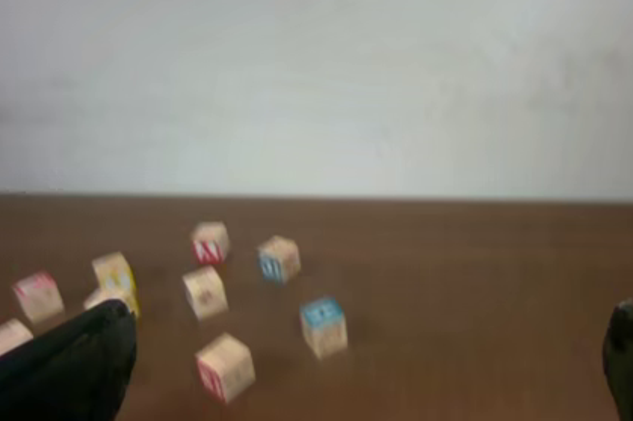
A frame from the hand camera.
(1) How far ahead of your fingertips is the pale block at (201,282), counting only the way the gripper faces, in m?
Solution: The pale block at (201,282): 0.301 m.
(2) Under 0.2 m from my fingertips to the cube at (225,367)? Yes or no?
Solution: No.
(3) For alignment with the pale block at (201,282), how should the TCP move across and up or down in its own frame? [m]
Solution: In the gripper frame, pointing the fingers straight at the pale block at (201,282) calls for a shift of 0.161 m to the left and 0.243 m down.
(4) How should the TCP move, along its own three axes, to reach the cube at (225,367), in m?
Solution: The hand-frame displacement from the fingertips to the cube at (225,367) is 0.109 m to the left, 0.235 m down and 0.196 m forward.
